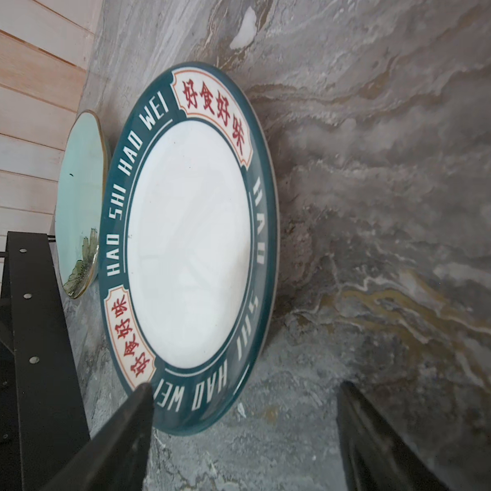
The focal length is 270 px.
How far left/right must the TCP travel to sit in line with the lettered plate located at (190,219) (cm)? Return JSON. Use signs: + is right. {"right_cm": -3.2}
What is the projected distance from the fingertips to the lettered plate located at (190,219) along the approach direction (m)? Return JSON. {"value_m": 0.105}
